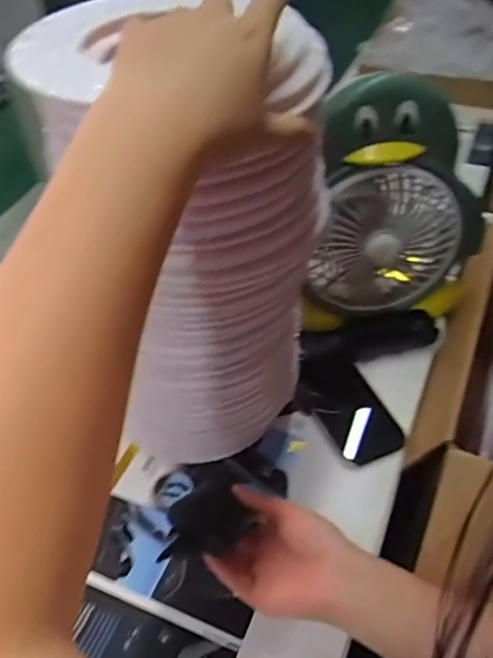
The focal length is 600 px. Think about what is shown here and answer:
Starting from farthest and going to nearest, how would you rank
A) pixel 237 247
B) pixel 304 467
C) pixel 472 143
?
pixel 472 143
pixel 304 467
pixel 237 247

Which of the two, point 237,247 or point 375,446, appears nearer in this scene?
point 237,247

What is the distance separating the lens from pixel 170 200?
0.823ft

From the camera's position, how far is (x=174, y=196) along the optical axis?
252 mm

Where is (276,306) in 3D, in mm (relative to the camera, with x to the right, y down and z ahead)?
(25, -19, 510)

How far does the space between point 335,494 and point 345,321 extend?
0.222 metres

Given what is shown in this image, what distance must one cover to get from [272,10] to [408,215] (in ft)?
1.389

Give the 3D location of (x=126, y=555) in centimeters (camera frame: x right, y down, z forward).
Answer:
(-11.6, 21.8, 56.9)

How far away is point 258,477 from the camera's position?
0.620 meters

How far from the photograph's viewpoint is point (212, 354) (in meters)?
0.500

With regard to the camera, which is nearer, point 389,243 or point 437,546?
point 437,546

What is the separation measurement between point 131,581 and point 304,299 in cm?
36.2

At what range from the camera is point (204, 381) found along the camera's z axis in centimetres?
51.6

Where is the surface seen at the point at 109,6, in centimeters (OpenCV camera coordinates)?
(-9.2, -21.5, 40.3)

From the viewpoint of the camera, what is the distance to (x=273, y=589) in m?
0.451

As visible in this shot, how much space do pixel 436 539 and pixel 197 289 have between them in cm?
30.8

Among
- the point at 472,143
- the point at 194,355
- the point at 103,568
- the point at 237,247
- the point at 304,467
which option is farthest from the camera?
the point at 472,143

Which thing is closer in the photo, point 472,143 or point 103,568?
point 103,568

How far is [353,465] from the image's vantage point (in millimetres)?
626

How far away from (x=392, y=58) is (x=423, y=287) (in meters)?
0.626

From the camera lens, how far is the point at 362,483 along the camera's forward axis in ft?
2.030

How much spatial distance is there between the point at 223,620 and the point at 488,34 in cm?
113.5

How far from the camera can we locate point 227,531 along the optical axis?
17.93 inches
